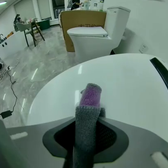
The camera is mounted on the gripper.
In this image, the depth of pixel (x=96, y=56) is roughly 762 millimeters.
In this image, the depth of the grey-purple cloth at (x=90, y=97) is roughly 93 millimeters.
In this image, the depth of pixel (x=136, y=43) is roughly 454 millimeters.
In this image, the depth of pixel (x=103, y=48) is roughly 649 millimeters.
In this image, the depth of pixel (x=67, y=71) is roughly 191 millimeters.
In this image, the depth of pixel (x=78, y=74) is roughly 182 millimeters.
